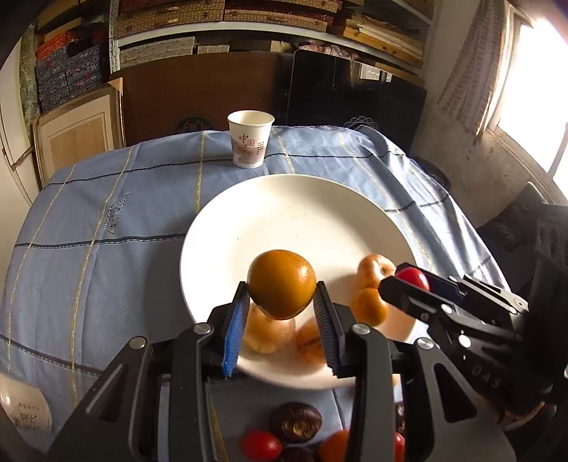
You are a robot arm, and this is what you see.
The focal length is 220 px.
[request] what depth is the spot at (264, 324) at
I need it in centimeters.
[reply] 15.0 centimetres.
[request] Estimate the distance that separates the spot at (202, 363) and the spot at (400, 147). I need it in centimeters.
[reply] 163.2 centimetres.
[request] So how far away from us is the spot at (217, 224) in this picture (centimeters)?
[reply] 23.2 centimetres.
[request] Say whether the spot at (348, 119) is located less than 150 centimetres from the camera that shot this.
[reply] Yes.
[request] Give me the depth of the spot at (120, 230). I need it in centimeters.
[reply] 23.3 centimetres.
[request] need distance the spot at (183, 154) to the spot at (348, 119)
I need it in centimeters.
[reply] 105.8 centimetres.
